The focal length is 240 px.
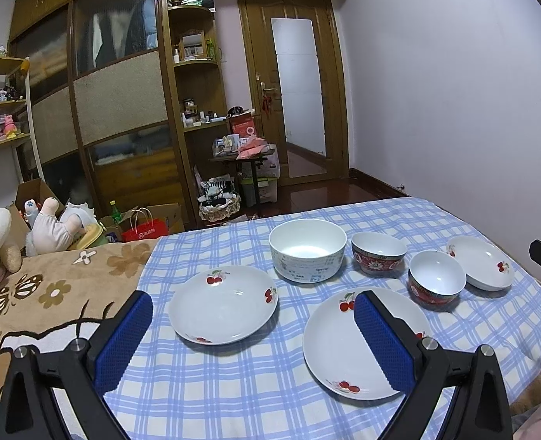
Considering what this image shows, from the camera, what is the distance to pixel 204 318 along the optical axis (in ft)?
1.204

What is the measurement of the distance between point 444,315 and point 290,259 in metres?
0.287

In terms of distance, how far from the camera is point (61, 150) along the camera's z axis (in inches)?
45.01

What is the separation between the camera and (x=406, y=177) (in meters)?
1.625

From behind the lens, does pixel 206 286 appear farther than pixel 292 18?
No

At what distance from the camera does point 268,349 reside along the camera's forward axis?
0.307 metres

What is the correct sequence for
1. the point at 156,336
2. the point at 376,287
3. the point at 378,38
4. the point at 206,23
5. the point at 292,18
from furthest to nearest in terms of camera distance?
the point at 292,18, the point at 378,38, the point at 206,23, the point at 376,287, the point at 156,336

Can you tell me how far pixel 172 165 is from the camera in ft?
4.768

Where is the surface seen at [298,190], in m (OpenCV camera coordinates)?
(0.261, -0.272, 2.209)

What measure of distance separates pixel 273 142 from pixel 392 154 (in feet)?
3.458

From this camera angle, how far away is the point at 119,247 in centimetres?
61.0

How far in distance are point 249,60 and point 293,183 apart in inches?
48.88

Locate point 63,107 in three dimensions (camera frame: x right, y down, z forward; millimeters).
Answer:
(-1380, -781, 1023)

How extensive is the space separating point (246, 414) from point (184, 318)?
20.0cm

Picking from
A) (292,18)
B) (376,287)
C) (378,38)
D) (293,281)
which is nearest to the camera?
(376,287)

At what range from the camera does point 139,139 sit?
1.371m

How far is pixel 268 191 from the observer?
73.32 inches

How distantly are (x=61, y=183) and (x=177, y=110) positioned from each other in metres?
1.115

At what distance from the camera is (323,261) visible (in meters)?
0.390

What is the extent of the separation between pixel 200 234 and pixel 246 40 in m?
1.887

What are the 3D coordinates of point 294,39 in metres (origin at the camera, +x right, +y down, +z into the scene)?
(0.260, -1.672, 1.761)

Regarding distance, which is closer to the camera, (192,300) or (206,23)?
(192,300)

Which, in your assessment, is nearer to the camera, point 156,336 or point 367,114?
point 156,336
